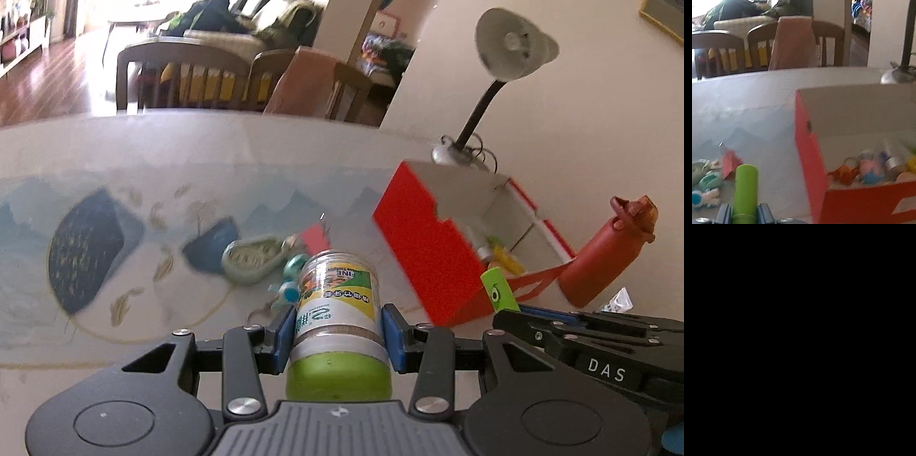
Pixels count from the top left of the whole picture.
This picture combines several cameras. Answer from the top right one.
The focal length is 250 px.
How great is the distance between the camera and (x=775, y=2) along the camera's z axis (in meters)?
2.120

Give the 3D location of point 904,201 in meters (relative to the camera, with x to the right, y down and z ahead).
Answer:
(0.127, 0.101, 0.273)

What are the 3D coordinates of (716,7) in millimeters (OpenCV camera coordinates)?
(-761, -1014, 2106)

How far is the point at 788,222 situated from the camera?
9.1 centimetres

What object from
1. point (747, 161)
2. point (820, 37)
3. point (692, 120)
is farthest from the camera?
point (820, 37)

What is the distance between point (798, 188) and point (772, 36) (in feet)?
2.782

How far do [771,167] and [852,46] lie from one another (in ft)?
9.649

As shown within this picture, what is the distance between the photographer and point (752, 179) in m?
0.135

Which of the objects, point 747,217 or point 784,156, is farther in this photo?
point 784,156

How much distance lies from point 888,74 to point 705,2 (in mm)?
4109

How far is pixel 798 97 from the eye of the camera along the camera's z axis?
381 millimetres

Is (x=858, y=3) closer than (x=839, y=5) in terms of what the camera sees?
No

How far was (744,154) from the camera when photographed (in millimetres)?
420

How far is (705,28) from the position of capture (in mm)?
2061

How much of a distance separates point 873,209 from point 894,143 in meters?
0.210

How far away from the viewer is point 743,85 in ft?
2.057

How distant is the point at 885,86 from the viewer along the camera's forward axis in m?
0.429

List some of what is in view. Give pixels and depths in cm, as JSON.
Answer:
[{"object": "green marker", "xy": [744, 207], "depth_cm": 11.9}, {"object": "red box", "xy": [883, 197], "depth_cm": 25.7}]
